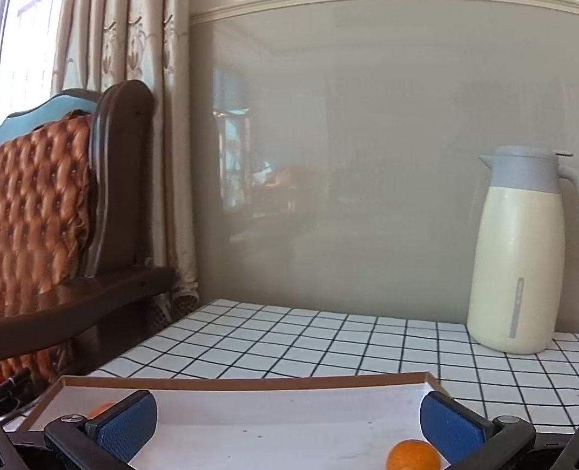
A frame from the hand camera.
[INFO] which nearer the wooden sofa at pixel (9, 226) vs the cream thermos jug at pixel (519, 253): the cream thermos jug
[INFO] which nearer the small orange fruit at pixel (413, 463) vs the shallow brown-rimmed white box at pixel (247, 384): the small orange fruit
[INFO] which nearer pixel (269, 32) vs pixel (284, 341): pixel (284, 341)
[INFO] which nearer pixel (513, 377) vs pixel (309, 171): pixel (513, 377)
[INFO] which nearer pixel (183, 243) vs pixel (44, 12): pixel (183, 243)
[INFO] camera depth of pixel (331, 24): 0.628 m
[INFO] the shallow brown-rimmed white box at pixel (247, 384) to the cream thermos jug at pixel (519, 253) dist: 0.365 m
